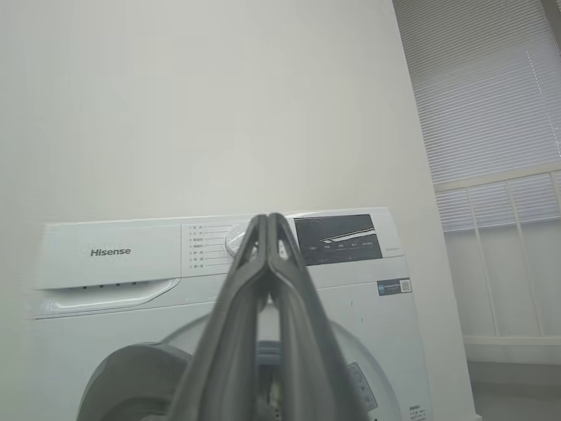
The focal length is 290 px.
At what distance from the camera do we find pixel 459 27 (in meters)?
1.81

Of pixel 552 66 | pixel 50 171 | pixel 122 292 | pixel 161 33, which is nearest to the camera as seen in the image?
pixel 122 292

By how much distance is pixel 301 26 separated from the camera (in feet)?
4.16

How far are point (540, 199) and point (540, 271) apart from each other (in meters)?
0.41

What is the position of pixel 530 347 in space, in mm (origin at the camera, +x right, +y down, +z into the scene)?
(1398, 765, 1566)

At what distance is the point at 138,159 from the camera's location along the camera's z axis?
1009mm

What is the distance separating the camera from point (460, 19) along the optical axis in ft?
5.92

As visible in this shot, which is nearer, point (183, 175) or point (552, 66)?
point (183, 175)

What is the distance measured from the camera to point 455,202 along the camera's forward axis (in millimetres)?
1806

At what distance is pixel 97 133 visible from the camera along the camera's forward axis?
99.2 cm

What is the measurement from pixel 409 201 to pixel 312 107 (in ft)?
1.95

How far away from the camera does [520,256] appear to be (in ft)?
5.31

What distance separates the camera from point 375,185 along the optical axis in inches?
48.37

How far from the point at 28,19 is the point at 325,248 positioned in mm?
1387

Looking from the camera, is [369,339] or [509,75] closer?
[369,339]

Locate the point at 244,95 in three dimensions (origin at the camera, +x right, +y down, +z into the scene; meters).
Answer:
(-0.147, -0.461, 1.144)

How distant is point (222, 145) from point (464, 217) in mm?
1560

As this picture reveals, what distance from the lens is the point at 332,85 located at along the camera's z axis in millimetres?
1255

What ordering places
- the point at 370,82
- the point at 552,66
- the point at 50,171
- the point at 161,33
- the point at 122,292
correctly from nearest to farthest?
the point at 122,292 → the point at 50,171 → the point at 161,33 → the point at 370,82 → the point at 552,66

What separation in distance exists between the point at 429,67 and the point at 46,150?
2.18 metres

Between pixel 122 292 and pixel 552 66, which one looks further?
pixel 552 66

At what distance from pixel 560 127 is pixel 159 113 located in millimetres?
2103

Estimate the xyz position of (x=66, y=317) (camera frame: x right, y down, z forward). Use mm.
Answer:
(-299, 149, 397)
